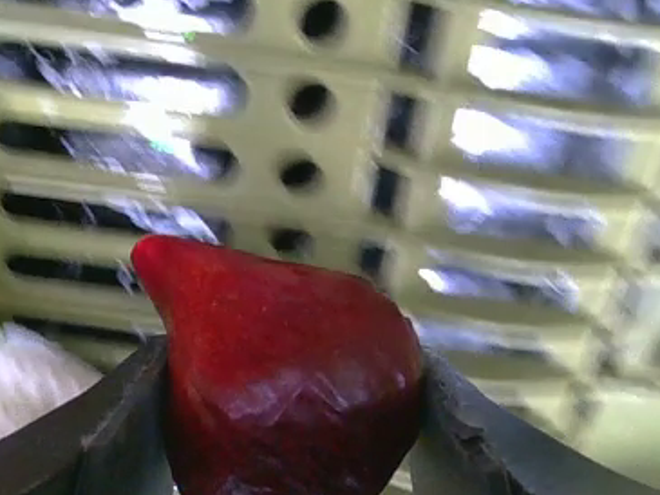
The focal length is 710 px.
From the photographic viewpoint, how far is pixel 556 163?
15.8 centimetres

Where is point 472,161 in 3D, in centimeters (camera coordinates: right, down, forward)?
(3.1, -1.9, 15.5)

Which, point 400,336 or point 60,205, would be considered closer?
point 400,336

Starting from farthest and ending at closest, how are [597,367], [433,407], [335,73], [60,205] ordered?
[597,367]
[60,205]
[335,73]
[433,407]

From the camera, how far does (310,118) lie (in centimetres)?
15.1

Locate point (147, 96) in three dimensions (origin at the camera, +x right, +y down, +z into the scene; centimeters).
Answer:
(-3.9, -3.2, 14.9)

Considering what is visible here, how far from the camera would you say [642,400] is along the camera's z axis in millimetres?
190

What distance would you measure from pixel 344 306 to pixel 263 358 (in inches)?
0.71

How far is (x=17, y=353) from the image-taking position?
0.148m

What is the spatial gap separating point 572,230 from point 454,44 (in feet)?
0.175

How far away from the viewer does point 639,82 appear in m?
0.148

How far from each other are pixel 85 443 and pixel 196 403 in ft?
0.073

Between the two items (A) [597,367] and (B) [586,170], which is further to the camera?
(A) [597,367]

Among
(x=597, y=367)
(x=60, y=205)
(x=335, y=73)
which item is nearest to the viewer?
(x=335, y=73)

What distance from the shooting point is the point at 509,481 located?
8.1cm

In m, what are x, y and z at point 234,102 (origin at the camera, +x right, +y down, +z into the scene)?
(-0.020, -0.030, 0.148)

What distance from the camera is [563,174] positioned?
15.9 centimetres

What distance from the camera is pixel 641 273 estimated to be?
0.561 ft

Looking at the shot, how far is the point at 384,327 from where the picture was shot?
118 mm

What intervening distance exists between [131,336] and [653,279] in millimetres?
130

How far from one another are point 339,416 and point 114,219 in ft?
0.271

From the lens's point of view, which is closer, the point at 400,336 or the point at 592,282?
the point at 400,336

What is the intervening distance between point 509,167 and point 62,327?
0.116 m
